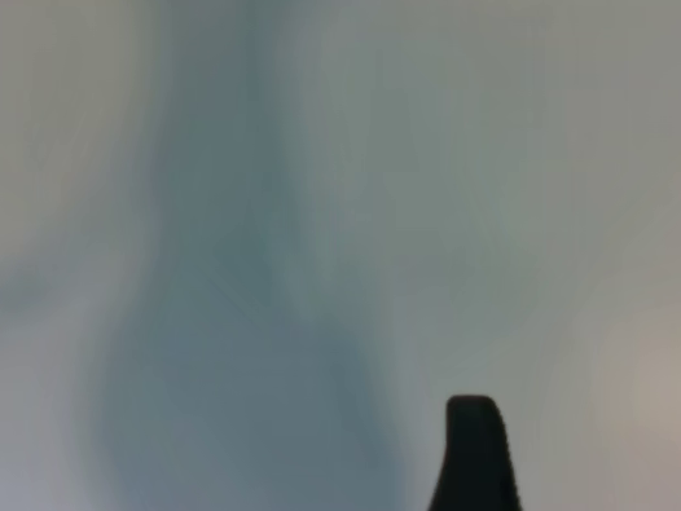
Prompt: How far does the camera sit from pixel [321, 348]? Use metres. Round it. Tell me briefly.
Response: The depth is 0.32 m.

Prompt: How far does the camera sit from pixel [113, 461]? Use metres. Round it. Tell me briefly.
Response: The depth is 0.34 m.

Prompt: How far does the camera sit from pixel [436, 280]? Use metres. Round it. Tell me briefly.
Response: The depth is 0.29 m.

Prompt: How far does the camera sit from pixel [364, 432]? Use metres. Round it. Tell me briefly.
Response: The depth is 0.33 m.

